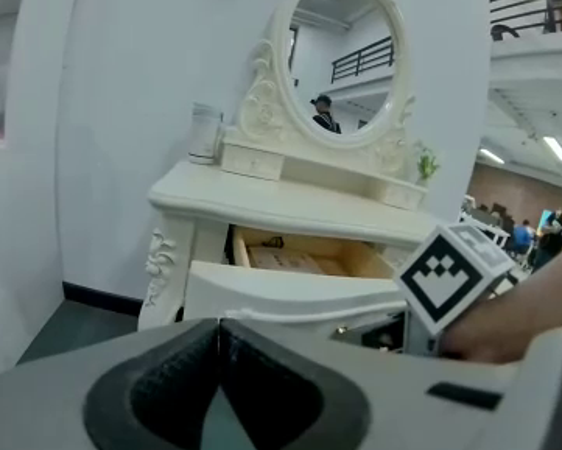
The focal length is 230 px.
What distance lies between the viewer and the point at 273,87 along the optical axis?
0.666 meters

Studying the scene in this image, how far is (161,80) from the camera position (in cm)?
59.4

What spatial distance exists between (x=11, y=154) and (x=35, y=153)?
115 millimetres

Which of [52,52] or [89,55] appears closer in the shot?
[52,52]

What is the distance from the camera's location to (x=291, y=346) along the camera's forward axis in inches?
3.35

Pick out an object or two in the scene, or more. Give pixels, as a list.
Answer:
- oval mirror (340, 58)

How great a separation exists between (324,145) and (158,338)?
802mm

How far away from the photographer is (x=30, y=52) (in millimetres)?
290

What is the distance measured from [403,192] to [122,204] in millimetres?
1009

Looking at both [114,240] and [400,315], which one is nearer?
[400,315]

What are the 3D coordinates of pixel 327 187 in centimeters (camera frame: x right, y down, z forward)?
(16.2, -12.6, 81.9)

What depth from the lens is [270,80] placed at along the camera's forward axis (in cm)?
65.7

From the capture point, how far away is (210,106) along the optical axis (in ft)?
1.953

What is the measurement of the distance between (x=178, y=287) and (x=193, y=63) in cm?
67.5

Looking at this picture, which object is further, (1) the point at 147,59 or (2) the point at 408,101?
(2) the point at 408,101

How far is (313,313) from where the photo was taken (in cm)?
27.3

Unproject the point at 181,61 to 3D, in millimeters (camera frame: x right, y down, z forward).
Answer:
(-291, -526, 589)

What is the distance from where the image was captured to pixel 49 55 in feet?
1.202
